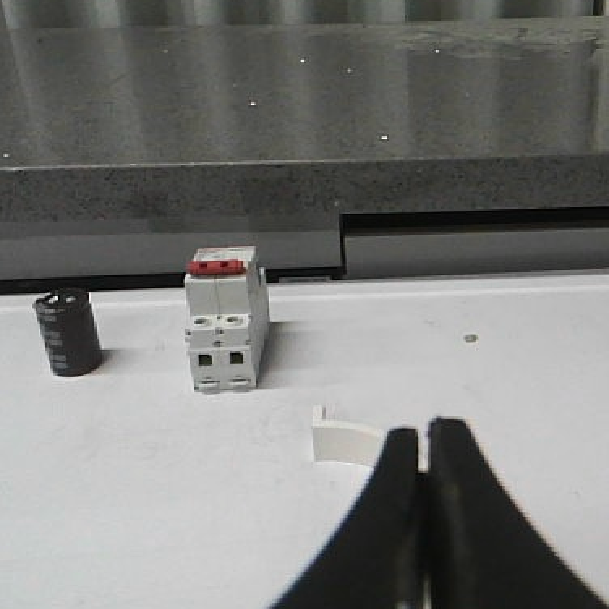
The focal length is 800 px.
At its longest, the black cylinder @ (65, 311) measures roughly five centimetres.
The estimated depth of the white breaker @ (227, 295) from the camera is forty-six centimetres.
The actual distance between the white breaker @ (227, 295) and the black cylinder @ (65, 311) is close to nine centimetres.
